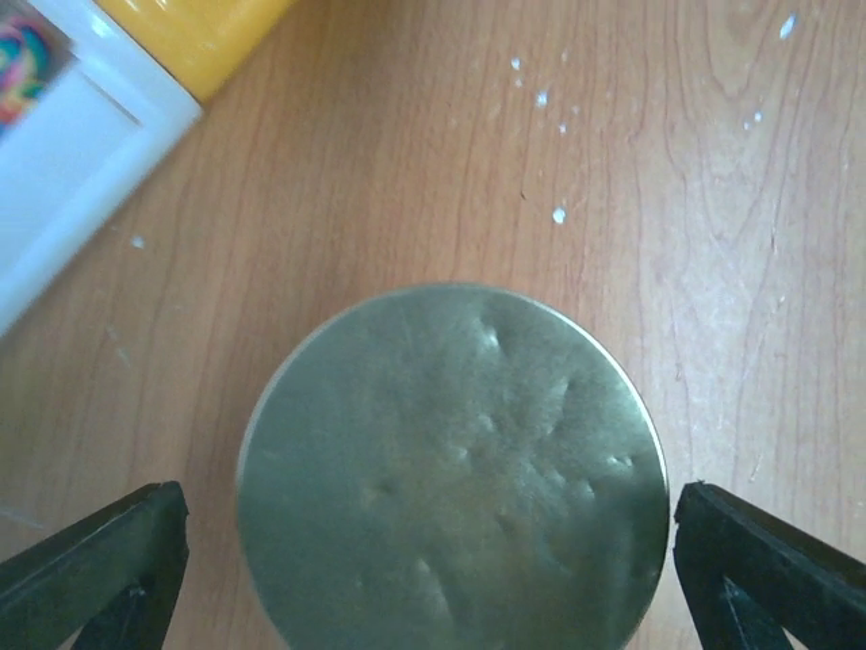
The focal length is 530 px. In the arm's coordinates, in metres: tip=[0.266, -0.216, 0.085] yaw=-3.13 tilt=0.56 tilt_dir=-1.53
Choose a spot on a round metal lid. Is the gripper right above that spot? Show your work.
Round metal lid: pixel (452, 481)
Going straight down, the gripper lands at: (432, 514)
Gap right in the picture: about 0.003 m
Gap up in the picture: about 0.006 m
Picture right, in the arm's axes = (cos(yaw), sin(yaw)) = (cos(-3.13), sin(-3.13)) = (-1.000, -0.012)
Picture up, in the arm's axes = (-sin(yaw), cos(yaw)) = (0.012, -1.000)
Move = gap right * picture right + gap up * picture up = 0.003 * (-1.000, -0.012) + 0.006 * (0.012, -1.000) = (-0.003, -0.006) m
New position = tip + move = (0.266, -0.216) + (-0.003, -0.006) = (0.263, -0.222) m
Distance to move = sqrt((-0.003)^2 + (-0.006)^2) = 0.007 m
Lined up (within 0.02 m)? 0.007 < 0.02, so yes
